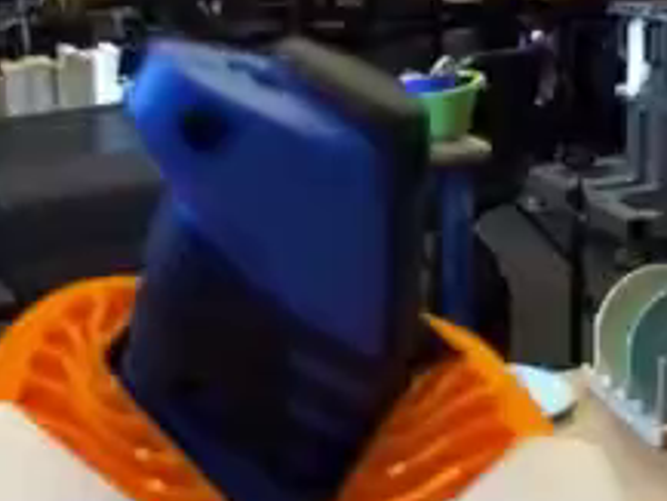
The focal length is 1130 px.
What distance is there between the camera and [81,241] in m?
1.986

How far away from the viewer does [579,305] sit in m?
3.179

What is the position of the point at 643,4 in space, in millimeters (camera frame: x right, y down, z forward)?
(994, -794, 3681)

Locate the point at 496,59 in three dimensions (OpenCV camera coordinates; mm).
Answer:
(593, -701, 4167)

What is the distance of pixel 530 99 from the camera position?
429.4cm

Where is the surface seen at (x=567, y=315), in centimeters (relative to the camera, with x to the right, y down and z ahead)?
(69.4, 19.3, 341.1)

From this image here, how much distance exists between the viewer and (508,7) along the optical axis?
412.1 centimetres

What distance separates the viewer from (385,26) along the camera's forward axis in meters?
4.591

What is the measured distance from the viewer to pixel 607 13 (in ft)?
12.855

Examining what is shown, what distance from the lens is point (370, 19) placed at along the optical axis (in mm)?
4640

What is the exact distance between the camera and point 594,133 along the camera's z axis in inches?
172.44

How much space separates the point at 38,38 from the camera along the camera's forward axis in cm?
477.0
